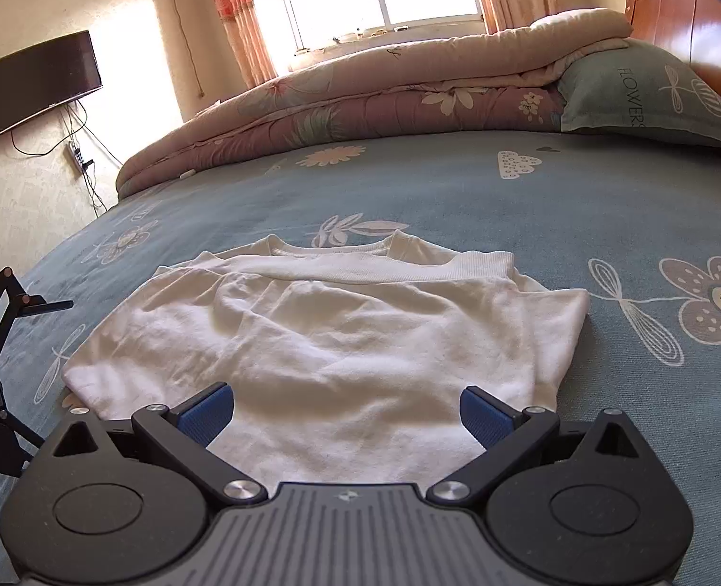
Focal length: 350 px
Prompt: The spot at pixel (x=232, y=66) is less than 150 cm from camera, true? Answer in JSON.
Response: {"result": false}

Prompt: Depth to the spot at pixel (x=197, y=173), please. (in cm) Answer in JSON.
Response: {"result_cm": 101.9}

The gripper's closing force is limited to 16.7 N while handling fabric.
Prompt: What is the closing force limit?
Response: The closing force limit is 16.7 N.

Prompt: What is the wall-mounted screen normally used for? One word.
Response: Viewing

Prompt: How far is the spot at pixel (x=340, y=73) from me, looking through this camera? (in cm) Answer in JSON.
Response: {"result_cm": 73.6}

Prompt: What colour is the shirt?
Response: White or off-white

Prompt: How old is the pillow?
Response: Can't tell from the photo

